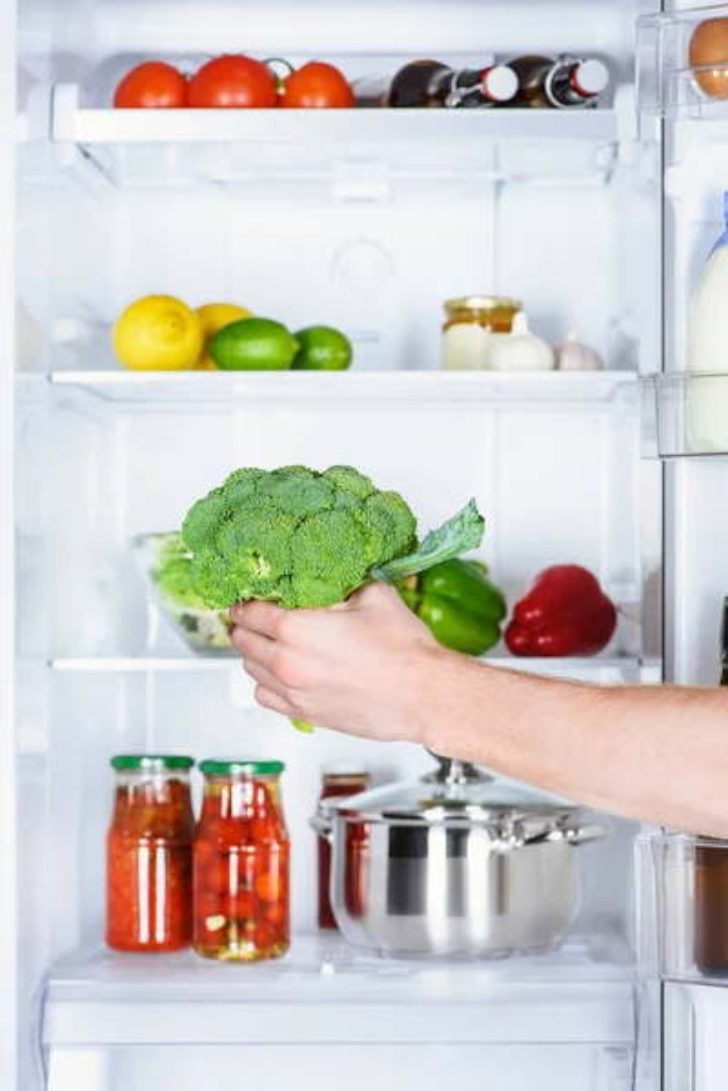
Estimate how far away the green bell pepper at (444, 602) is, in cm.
212.9
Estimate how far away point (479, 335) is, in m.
2.217
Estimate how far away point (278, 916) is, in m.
2.115
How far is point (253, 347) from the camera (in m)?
2.109
